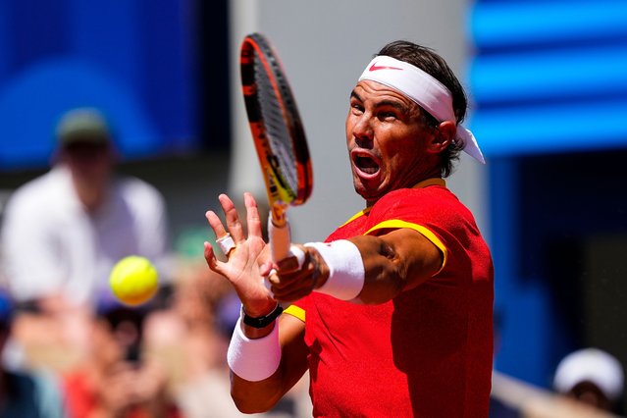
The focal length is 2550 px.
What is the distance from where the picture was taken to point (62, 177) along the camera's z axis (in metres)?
15.5

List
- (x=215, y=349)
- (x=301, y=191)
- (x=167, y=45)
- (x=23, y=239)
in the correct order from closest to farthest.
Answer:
(x=301, y=191)
(x=215, y=349)
(x=23, y=239)
(x=167, y=45)

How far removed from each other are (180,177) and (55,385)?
7.51 metres

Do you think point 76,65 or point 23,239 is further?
point 76,65

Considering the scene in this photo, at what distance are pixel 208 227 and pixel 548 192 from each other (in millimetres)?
3285

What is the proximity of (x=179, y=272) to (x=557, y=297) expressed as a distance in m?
2.71

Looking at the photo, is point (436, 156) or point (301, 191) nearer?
point (301, 191)

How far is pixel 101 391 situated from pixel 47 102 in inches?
315

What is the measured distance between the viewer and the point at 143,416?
39.9 ft

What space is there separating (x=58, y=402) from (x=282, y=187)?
7052 mm

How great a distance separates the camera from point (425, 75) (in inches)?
251

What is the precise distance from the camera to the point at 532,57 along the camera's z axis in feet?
53.7

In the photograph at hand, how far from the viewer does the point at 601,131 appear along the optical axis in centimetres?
1598

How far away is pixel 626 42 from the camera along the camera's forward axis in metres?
16.1

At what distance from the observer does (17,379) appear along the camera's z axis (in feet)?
40.5

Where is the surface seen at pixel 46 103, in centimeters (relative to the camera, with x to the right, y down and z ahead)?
(-211, -83, 2009)

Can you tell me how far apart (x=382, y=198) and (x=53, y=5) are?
1412cm

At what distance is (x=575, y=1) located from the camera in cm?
1614

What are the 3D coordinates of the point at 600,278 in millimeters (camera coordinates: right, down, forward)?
(1779, 429, 15805)

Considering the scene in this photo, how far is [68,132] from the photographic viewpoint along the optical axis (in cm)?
1505

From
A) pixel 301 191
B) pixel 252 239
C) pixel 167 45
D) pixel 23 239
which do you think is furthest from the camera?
pixel 167 45

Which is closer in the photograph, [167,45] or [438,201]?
[438,201]

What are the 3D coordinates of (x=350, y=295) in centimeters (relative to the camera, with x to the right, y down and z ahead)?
(8, 19, 544)
